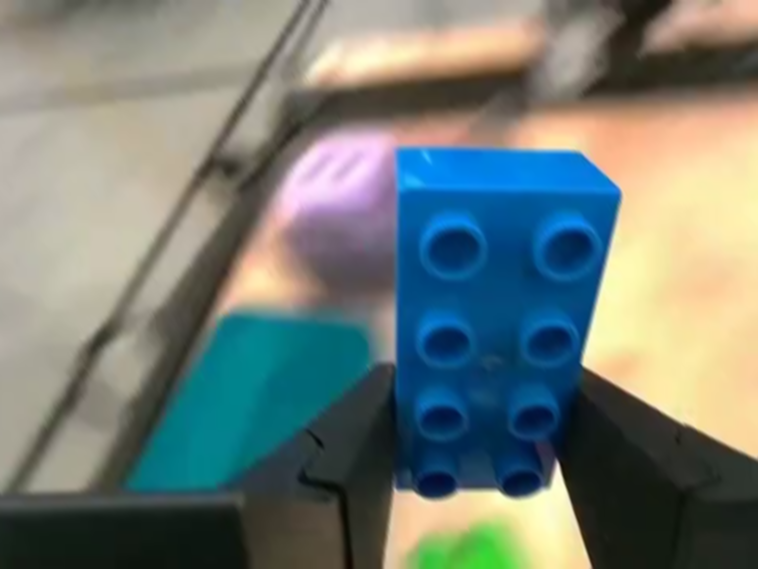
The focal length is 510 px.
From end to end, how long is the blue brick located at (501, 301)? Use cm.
6.3 cm

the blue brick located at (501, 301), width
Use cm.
3.0 cm

